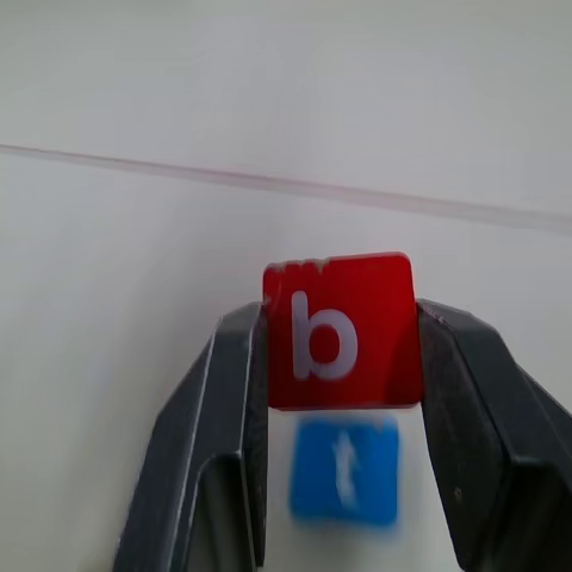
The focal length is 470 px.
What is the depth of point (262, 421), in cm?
7.3
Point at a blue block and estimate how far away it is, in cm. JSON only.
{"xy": [347, 459], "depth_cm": 12.2}
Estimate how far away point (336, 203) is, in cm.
18.3
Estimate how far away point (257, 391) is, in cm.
7.4
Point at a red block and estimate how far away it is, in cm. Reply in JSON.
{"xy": [342, 321], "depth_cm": 9.7}
